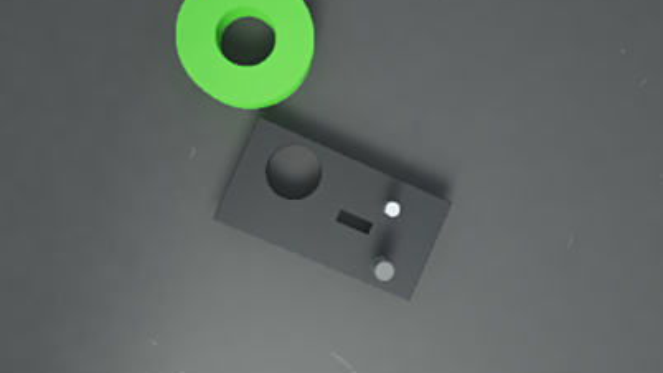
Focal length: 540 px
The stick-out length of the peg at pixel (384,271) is 1.7 cm.
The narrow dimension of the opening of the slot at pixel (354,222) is 0.7 cm.
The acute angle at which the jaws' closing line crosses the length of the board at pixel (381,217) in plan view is 21 deg.
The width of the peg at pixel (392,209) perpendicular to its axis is 0.7 cm.
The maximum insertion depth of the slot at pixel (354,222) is 0.7 cm.
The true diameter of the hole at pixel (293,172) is 3.1 cm.
